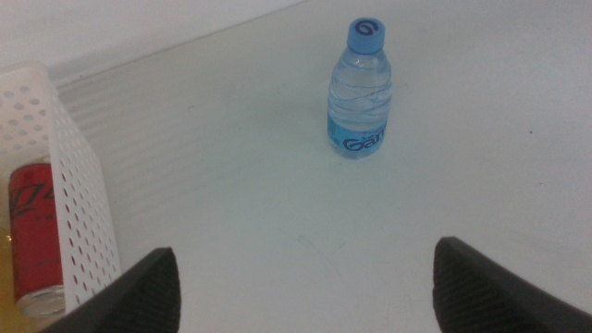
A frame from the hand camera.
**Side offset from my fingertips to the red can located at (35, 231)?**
left 23.6 cm

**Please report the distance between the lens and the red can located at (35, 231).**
around 37.7 cm

